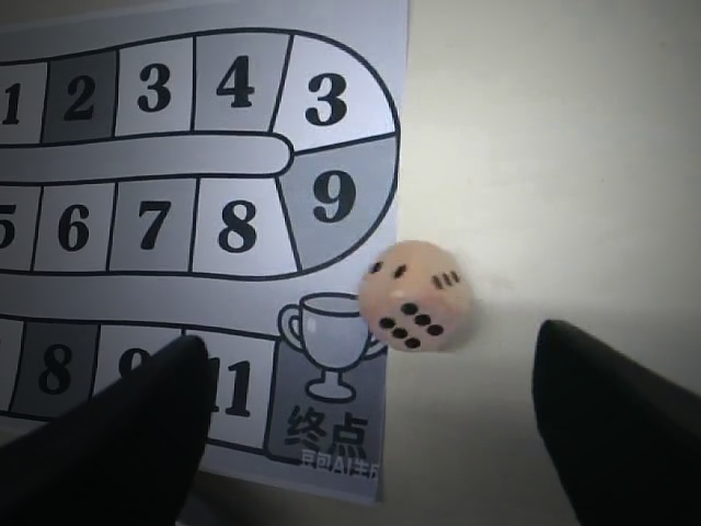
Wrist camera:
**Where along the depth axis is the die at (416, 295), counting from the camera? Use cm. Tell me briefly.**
Roughly 17.8 cm.

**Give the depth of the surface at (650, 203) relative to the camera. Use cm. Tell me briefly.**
Close to 18.9 cm.

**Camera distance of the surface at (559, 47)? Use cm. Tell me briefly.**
It's 20.5 cm away.

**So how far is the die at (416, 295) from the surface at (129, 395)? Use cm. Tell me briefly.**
About 10.6 cm apart.

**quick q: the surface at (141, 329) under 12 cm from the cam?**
No.

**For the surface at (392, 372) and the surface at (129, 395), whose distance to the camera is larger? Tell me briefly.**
Probably the surface at (392, 372).

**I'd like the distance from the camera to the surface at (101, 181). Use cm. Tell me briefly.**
The surface at (101, 181) sits about 26.9 cm away.

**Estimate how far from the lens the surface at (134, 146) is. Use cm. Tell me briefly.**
Maybe 26.4 cm.

